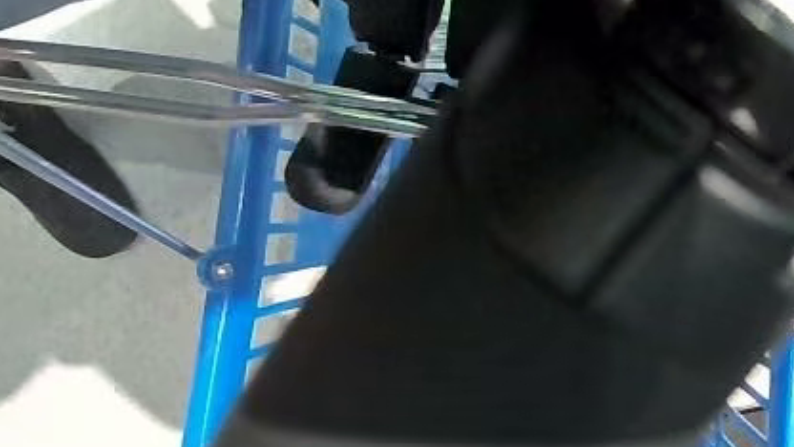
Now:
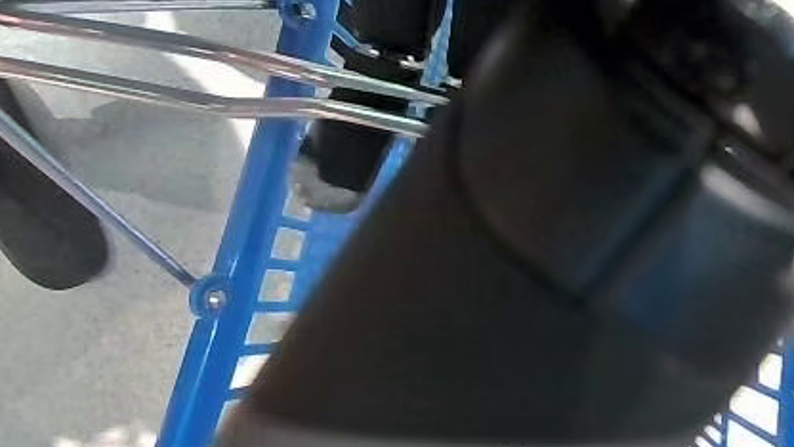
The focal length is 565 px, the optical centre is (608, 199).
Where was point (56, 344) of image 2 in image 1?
[93, 311]
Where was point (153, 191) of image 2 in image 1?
[171, 162]
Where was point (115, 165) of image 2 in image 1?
[134, 138]
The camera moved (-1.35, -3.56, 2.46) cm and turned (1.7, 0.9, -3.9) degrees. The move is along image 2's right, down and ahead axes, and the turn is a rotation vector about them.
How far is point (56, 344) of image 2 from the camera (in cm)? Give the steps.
Same point in image 1: (93, 311)
Lens distortion: too large to triangulate
Depth by eye: about 43.6 cm
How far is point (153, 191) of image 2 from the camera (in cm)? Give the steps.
Same point in image 1: (171, 162)
Lens distortion: small
Corrected for the turn = (171, 162) rotated by (-1.7, -0.9, 3.9) degrees = (161, 148)
Shift in y = 148 - 191 = -43 px
Pixels from centre = 148 - 199 = -51 px
Depth = (focal length * move down - pixels from centre * move ahead) / shift = (565 * (-3.56) - (-51) * 2.46) / (-43) = (-2011.4 - (-125.46)) / (-43) = -1885.94 / (-43) = 43.9 cm
